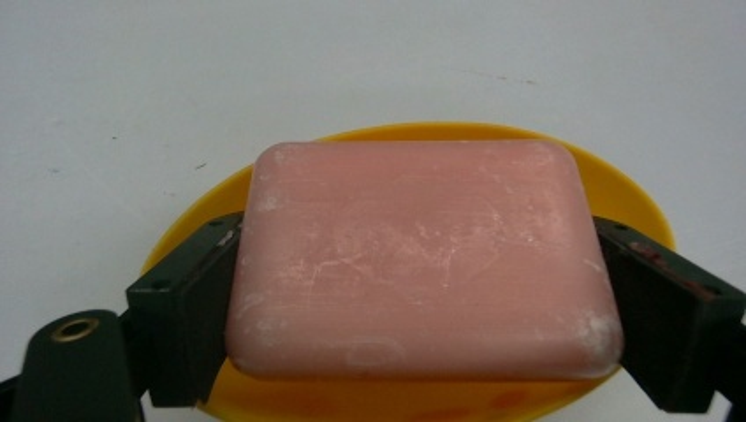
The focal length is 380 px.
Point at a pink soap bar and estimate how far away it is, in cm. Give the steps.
Position in the image: (421, 269)
Edges: (238, 260), (602, 260)
Size in pixels = 602 − 238 = 364 px
Real size ≈ 7.2 cm
Distance from the camera = focal length × real size / size in pixels = 380 × 7.2 / 364 = 7.5 cm
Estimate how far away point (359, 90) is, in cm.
18.4
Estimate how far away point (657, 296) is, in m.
0.07
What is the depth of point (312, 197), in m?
0.08
